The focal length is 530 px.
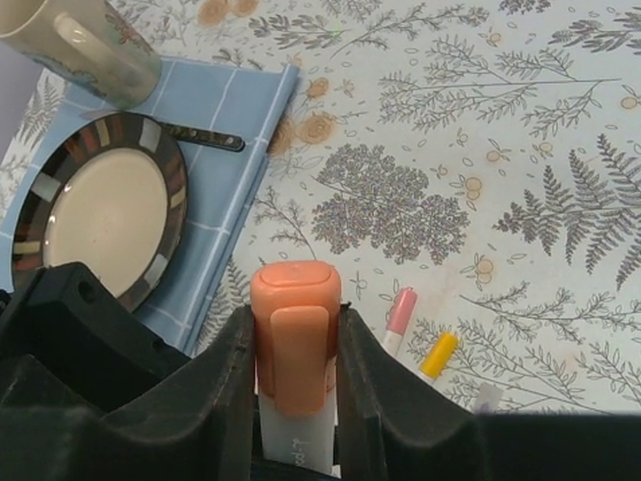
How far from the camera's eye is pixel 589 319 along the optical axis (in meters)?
0.319

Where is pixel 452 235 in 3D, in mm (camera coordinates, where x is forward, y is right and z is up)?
(369, 91, 3)

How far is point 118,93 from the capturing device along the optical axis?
52.1 cm

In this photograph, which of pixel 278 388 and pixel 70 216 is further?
pixel 70 216

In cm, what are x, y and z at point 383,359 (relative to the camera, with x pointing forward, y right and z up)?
(10.4, 1.2, -2.4)

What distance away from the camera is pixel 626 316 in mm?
311

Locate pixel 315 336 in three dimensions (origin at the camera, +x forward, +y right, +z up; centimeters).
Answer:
(13.4, -0.1, -2.4)

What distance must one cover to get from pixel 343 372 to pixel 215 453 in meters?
0.046

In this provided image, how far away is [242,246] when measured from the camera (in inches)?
17.36

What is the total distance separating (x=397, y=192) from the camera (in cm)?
39.6

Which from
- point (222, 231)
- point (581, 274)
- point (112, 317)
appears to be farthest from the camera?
point (222, 231)

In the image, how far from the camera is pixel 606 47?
36.3 centimetres

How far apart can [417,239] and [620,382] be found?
15.2cm

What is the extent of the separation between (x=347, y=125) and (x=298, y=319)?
0.323 m

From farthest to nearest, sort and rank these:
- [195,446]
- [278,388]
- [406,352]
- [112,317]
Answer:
[406,352] > [112,317] > [278,388] > [195,446]

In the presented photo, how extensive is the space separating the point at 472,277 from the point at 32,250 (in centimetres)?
42.6

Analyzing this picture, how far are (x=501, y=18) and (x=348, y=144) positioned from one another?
0.147 metres

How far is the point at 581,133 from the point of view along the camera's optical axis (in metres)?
0.353

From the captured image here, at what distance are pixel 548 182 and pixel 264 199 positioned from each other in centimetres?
21.9

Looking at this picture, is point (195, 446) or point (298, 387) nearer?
point (195, 446)

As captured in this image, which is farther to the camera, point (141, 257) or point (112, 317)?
point (141, 257)

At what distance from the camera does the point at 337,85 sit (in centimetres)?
44.8

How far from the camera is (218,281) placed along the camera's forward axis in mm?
436
